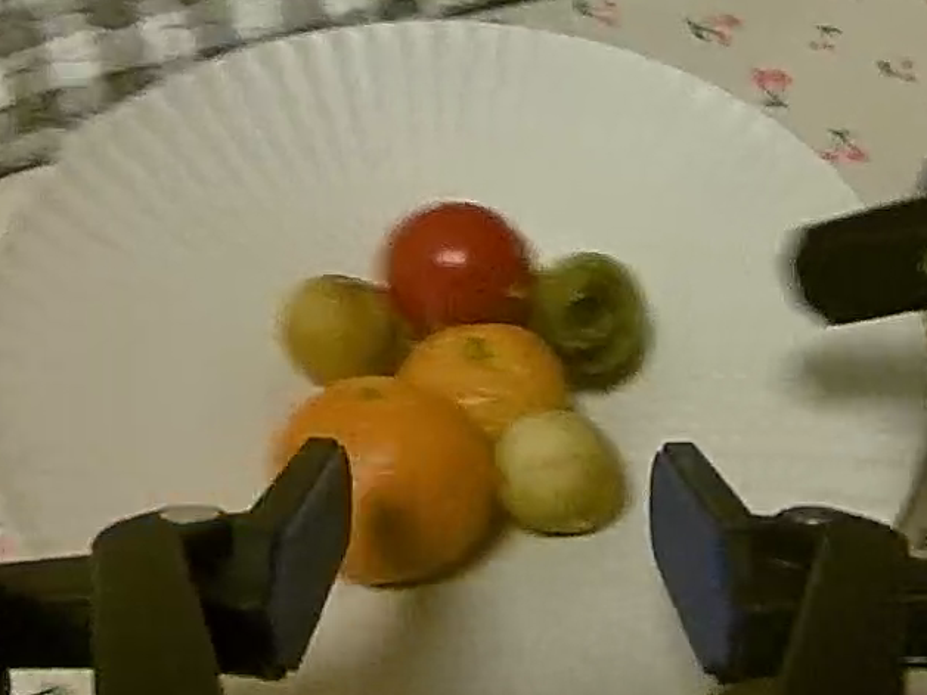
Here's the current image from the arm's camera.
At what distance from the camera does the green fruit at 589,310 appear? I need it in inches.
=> About 9.5 inches
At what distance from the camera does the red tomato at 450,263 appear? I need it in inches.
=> About 9.8 inches
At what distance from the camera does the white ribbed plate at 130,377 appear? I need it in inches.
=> About 9.1 inches
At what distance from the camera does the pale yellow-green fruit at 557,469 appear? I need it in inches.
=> About 8.1 inches
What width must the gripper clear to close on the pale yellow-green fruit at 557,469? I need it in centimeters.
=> About 2.4 centimeters
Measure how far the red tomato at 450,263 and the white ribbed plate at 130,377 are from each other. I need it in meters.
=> About 0.077 meters
